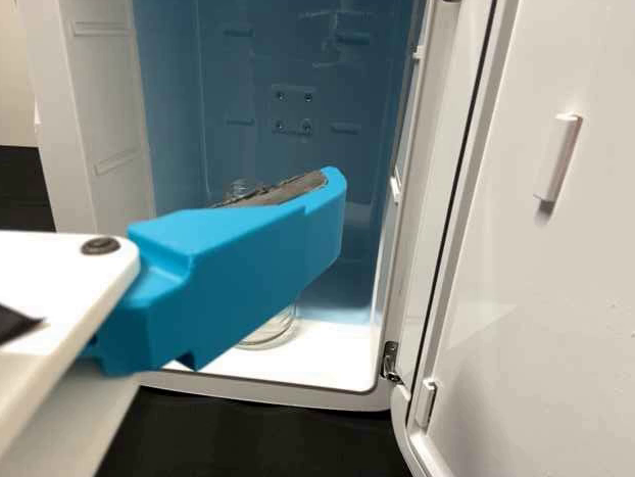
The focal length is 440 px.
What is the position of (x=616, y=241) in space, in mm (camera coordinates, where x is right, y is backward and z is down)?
(105, -159, 1)

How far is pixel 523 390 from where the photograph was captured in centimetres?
20.8

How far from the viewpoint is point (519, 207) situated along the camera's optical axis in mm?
202

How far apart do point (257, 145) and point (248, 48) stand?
0.096 metres

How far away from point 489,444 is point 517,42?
198mm

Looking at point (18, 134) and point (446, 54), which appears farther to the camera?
point (18, 134)

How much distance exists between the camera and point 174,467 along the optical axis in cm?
31.6

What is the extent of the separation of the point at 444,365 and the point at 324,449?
0.412 feet

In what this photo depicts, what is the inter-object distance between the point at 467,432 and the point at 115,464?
0.241m

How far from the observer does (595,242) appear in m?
0.166

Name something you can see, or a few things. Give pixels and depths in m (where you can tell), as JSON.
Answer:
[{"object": "open door", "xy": [545, 251], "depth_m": 0.190}, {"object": "flask", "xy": [266, 325]}]

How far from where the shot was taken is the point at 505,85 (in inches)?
8.12

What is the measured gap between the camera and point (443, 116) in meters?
0.247

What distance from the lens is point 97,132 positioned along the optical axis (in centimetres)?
30.6

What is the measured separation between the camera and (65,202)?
30.8cm

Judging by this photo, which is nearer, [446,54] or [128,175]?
[446,54]

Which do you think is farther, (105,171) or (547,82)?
(105,171)

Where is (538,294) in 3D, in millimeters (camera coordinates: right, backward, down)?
(96, -195, 24)
